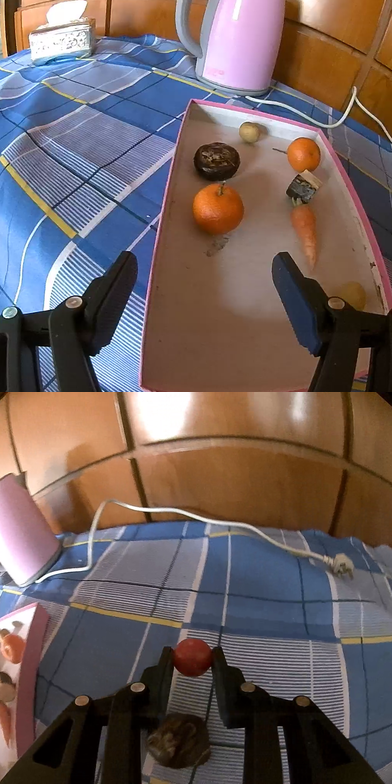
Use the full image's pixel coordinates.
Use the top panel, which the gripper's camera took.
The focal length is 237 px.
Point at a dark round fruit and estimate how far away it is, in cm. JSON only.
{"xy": [216, 160], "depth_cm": 21.9}
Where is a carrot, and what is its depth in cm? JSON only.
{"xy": [305, 231], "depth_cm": 18.8}
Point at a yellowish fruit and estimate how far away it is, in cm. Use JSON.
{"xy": [352, 295], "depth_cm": 14.3}
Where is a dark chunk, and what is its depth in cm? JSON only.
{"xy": [302, 188], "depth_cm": 20.9}
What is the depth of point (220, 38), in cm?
32.8
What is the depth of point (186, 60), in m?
0.47
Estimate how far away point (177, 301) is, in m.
0.15
